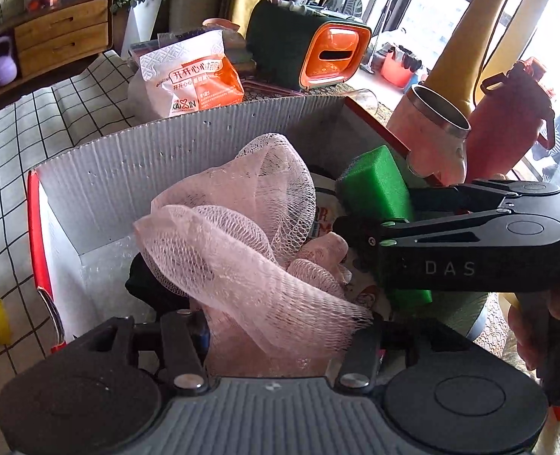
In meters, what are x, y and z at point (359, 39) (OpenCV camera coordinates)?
(0.146, -0.341, 0.419)

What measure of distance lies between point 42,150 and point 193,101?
0.204m

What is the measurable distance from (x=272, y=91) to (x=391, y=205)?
348 mm

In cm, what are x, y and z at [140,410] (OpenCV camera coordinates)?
(-2.9, 3.8, 4.4)

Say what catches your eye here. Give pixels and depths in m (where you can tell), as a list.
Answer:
- tissue pack [191,80]: 0.274 m
- pink mesh bath pouf [245,235]
- grey corrugated box [199,160]: 0.212 m
- orange-and-green organizer [312,49]: 0.359 m
- red bottle [509,118]

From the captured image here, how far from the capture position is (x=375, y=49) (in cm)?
209.8

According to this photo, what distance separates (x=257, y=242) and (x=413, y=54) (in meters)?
2.838

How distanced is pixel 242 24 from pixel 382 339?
5.275 ft

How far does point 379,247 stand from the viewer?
0.395 ft

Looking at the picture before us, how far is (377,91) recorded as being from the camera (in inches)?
75.06

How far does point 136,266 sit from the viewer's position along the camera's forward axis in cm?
17.5

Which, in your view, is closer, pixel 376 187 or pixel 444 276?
pixel 444 276

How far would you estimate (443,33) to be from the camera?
1.818 meters

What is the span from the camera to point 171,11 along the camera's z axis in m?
1.184

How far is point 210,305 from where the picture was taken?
0.317 ft

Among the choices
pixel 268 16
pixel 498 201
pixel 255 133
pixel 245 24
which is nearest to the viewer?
pixel 498 201

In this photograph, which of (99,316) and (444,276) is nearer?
(444,276)

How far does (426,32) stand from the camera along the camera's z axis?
1.940 m
